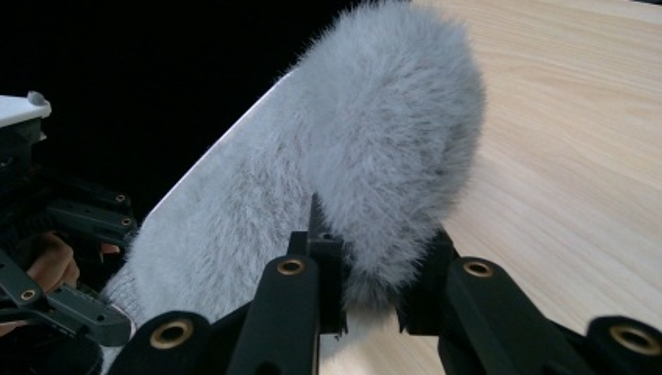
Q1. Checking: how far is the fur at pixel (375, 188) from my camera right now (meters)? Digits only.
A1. 0.082

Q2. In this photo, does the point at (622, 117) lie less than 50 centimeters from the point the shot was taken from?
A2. yes

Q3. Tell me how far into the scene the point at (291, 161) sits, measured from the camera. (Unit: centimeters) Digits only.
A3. 12.0

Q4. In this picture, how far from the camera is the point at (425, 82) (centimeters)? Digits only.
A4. 8.3

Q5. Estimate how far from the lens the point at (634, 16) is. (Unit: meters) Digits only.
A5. 0.330

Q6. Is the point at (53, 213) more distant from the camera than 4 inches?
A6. yes

